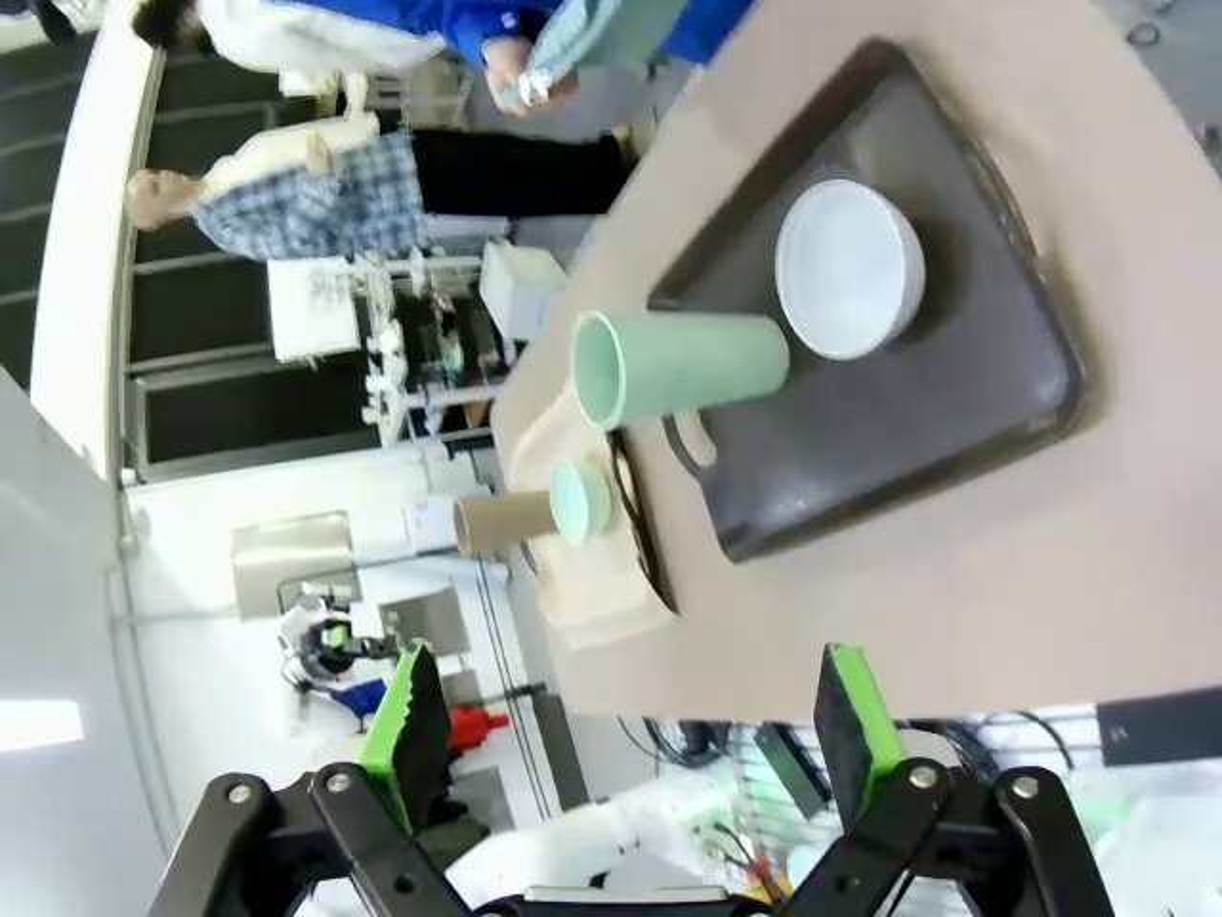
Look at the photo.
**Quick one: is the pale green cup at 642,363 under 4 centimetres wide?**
No.

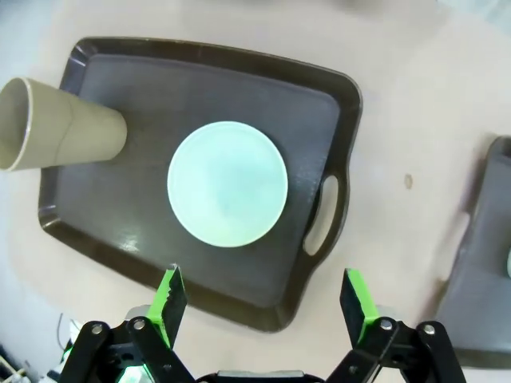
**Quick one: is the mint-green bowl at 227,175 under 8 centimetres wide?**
No.

